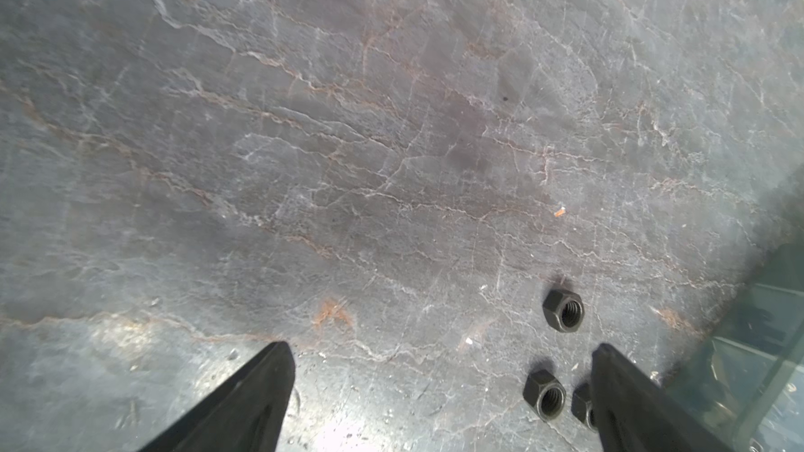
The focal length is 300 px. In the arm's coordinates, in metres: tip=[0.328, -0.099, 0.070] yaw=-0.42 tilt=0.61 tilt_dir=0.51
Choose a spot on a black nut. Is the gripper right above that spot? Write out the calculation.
Black nut: pixel (581, 406)
Going straight down, the gripper lands at: (390, 302)
Gap right in the picture ~ 0.117 m
Gap up in the picture ~ -0.073 m
Picture right, in the arm's axes = (cos(yaw), sin(yaw)) = (cos(-0.42), sin(-0.42)) = (0.913, -0.408)
Picture up, in the arm's axes = (-sin(yaw), cos(yaw)) = (0.408, 0.913)
Move = gap right * picture right + gap up * picture up = 0.117 * (0.913, -0.408) + (-0.073) * (0.408, 0.913) = (0.077, -0.114) m
New position = tip + move = (0.328, -0.099) + (0.077, -0.114) = (0.405, -0.213) m
Distance to move = sqrt(0.077**2 + (-0.114)**2) = 0.138 m
Lined up (within 0.02 m)? 0.138 >= 0.02, so no
